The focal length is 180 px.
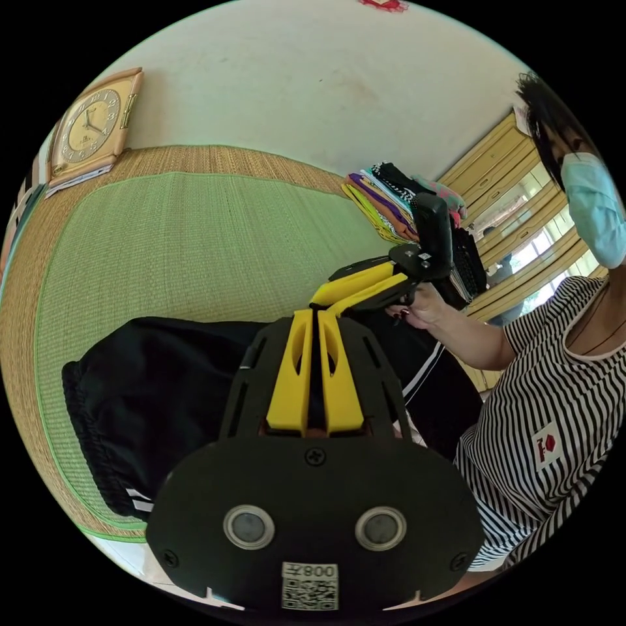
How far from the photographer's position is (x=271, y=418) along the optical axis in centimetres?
6.2

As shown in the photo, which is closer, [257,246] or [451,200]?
[257,246]

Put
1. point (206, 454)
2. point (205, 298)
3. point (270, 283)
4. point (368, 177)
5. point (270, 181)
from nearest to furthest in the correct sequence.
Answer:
point (206, 454) → point (205, 298) → point (270, 283) → point (270, 181) → point (368, 177)

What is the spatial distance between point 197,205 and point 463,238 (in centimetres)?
144.6

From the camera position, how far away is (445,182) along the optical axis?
1.151 metres

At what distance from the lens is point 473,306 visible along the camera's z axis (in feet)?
4.376

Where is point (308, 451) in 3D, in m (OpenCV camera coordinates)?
(-0.002, 0.042, 0.049)

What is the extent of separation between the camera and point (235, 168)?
19.87 inches

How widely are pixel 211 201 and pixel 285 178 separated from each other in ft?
1.231

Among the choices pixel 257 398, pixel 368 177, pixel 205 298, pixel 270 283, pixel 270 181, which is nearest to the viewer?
pixel 257 398

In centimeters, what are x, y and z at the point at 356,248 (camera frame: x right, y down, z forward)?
(14.8, -25.3, 62.2)

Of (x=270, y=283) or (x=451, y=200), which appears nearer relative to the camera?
(x=270, y=283)

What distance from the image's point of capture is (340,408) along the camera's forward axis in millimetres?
67

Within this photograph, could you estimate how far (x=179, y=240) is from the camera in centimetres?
31.6

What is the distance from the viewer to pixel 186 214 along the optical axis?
34.4 centimetres

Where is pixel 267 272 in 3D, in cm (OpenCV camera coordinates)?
(-10.8, -10.6, 39.6)

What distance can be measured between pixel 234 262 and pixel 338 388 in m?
0.377

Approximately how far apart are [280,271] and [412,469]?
42.1cm

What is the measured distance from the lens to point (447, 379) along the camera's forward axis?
49.7cm

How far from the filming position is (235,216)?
1.362 ft

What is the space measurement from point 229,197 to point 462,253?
4.370 feet

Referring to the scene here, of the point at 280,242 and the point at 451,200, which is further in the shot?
the point at 451,200

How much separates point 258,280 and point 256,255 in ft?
0.230
